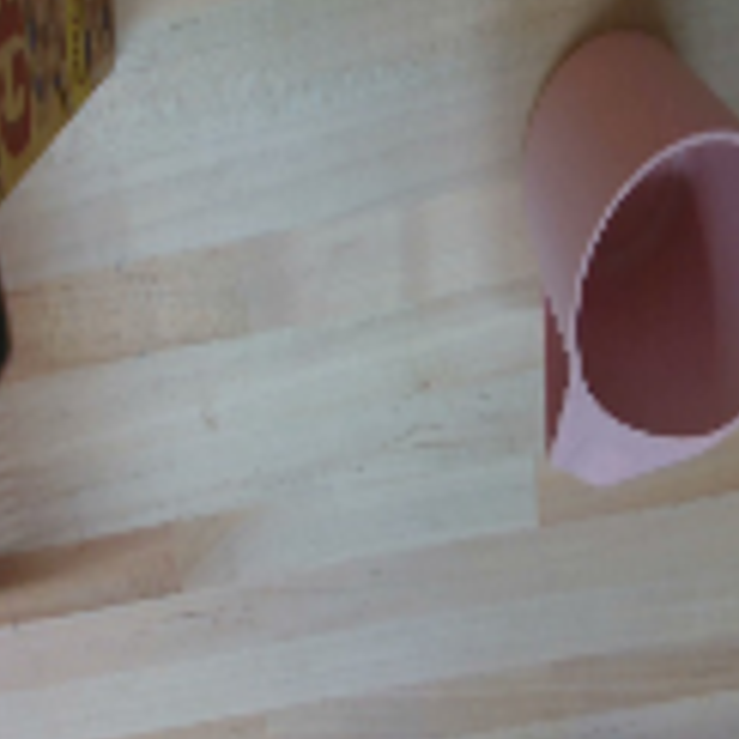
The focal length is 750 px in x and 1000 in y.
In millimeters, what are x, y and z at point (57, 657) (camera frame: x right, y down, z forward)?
(-180, 125, 436)

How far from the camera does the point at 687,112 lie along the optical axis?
0.258m

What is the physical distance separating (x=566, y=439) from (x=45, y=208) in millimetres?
245

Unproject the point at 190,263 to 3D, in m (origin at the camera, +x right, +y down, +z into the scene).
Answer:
(-0.085, -0.038, 0.357)

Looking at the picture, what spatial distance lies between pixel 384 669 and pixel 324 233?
20.2 centimetres

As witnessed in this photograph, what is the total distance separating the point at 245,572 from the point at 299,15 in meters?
0.223

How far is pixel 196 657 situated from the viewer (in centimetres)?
43.5

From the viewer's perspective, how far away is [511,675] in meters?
0.440

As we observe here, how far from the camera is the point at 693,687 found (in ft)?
1.454

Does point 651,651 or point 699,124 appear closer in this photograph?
point 699,124

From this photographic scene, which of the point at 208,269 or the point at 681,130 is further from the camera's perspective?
the point at 208,269

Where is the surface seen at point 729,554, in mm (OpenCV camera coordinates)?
(196, 75, 410)

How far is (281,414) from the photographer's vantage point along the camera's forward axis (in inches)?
15.10

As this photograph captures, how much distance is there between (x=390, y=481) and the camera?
0.397 metres

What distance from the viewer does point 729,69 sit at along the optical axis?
33.0cm

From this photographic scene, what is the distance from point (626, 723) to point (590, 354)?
0.229m

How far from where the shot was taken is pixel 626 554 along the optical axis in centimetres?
41.1

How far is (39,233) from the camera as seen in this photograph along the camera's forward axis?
352 mm

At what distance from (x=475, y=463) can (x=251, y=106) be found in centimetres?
17.5

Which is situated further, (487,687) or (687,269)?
(487,687)

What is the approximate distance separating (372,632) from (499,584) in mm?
76
